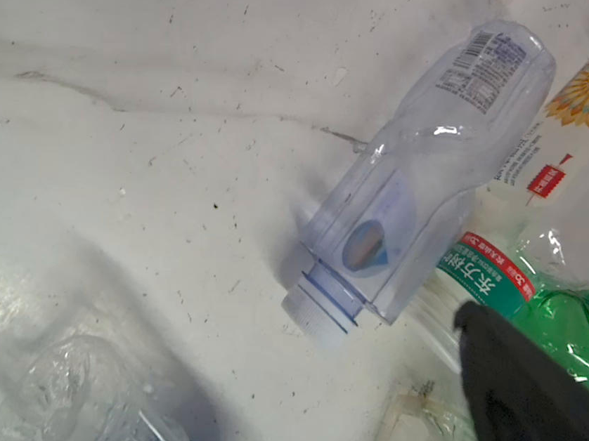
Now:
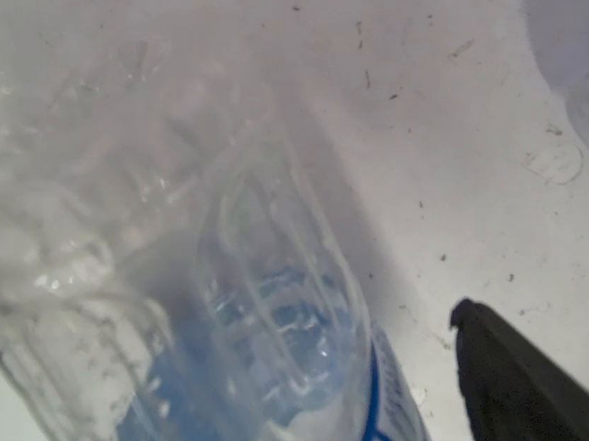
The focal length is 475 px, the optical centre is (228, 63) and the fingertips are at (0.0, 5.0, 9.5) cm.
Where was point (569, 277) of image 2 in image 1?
[325, 382]
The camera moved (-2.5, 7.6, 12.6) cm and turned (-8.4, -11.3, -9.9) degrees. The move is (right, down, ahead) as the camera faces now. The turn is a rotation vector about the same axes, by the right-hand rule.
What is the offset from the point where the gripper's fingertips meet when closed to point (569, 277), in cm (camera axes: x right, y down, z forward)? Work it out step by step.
Same point in image 1: (325, 382)
Lens distortion: small
Corrected for the turn = (325, 382) rotated by (8.4, 11.3, 9.9) degrees = (365, 321)
Parallax in x = 365 - 569 = -204 px
Pixels from centre = 365 - 228 = 137 px
Depth = (focal length * move right - pixels from centre * move ahead) / parallax = (475 * (-2.5) - 137 * 12.6) / (-204) = (-1187.5 - 1726.2) / (-204) = -2913.7 / (-204) = 14.3 cm
Right of the camera ~ 10.3 cm
Down from the camera ~ 6.1 cm
Offset = (right, down, depth) - fingertips = (10.3, 6.1, 14.3) - (0.0, 5.0, 9.5) = (10.3, 1.1, 4.8) cm
Would closing now pinch that exact spot? no
